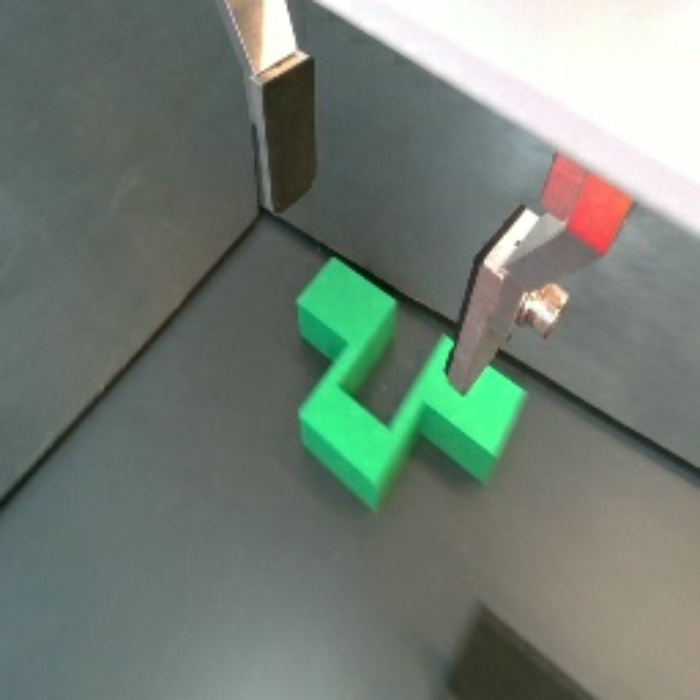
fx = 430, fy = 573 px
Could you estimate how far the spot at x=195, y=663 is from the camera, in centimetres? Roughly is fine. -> 24 cm
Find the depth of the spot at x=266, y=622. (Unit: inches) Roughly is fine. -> 10 in
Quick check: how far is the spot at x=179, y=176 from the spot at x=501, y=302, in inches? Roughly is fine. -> 12 in
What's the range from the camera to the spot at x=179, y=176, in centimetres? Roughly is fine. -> 35 cm
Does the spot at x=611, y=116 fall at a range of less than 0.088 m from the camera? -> Yes
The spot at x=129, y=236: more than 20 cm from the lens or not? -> Yes
